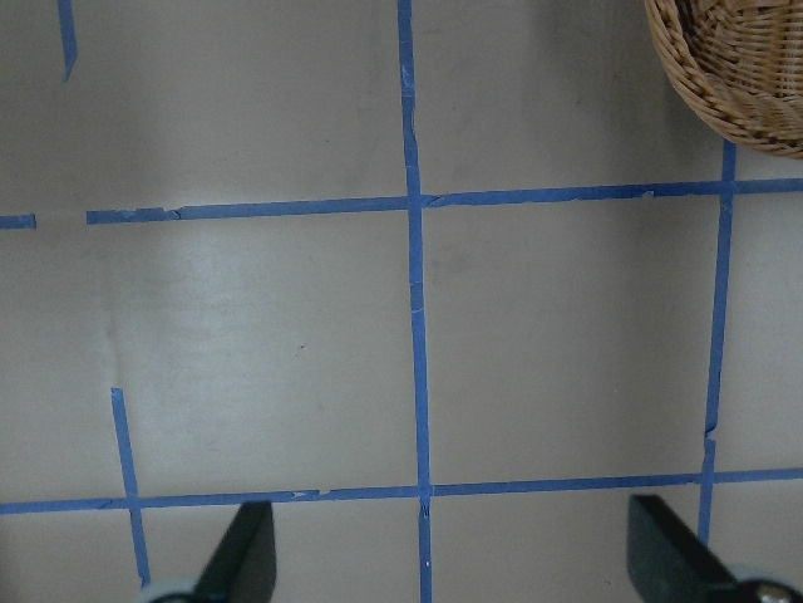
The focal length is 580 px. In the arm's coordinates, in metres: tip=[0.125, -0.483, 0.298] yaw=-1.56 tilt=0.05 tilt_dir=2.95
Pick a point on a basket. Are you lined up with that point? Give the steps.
Basket: pixel (732, 53)
Where the gripper would land: (424, 322)
Offset right in the picture ≈ 0.217 m
Offset up in the picture ≈ 0.195 m
Picture right, in the arm's axes = (cos(yaw), sin(yaw)) = (cos(-1.56), sin(-1.56)) = (0.011, -1.000)
Picture up, in the arm's axes = (-sin(yaw), cos(yaw)) = (1.000, 0.011)
Move = offset right * picture right + offset up * picture up = 0.217 * (0.011, -1.000) + 0.195 * (1.000, 0.011) = (0.197, -0.215) m
Goal = tip + move = (0.125, -0.483) + (0.197, -0.215) = (0.322, -0.698) m
Distance to move = sqrt(0.197^2 + (-0.215)^2) = 0.292 m
Lined up (within 0.02 m)? 0.292 >= 0.02, so no
